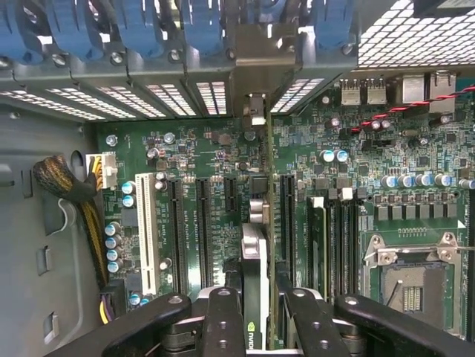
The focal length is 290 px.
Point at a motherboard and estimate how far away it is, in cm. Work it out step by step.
Location: (372, 204)
Endpoints: (104, 214), (469, 218)
Apparent size = sqrt((469 - 104)^2 + (218 - 214)^2) = 365 px
Real size: about 27.3 cm
Distance from the camera = focal length * real size / apparent size = 290 * 27.3 / 365 = 21.7 cm
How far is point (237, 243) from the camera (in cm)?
21.7
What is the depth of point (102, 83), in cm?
11.1
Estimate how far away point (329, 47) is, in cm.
9.8
